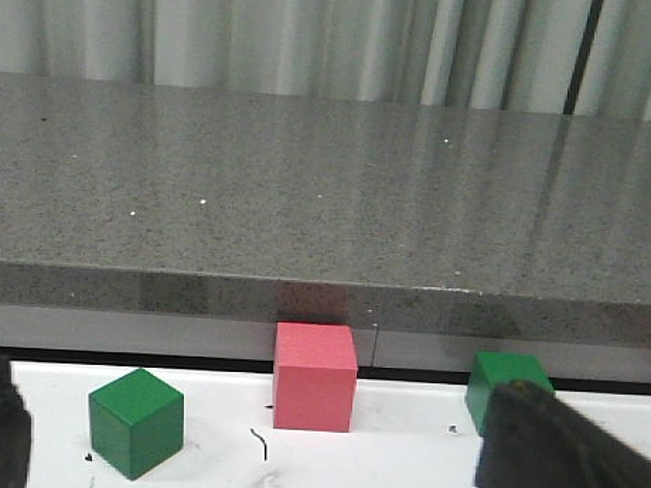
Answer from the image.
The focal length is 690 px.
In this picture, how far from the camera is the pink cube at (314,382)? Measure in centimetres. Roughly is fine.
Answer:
52
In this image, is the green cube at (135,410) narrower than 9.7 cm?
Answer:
yes
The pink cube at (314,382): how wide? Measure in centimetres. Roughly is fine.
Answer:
6
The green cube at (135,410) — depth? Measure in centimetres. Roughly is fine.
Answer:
47
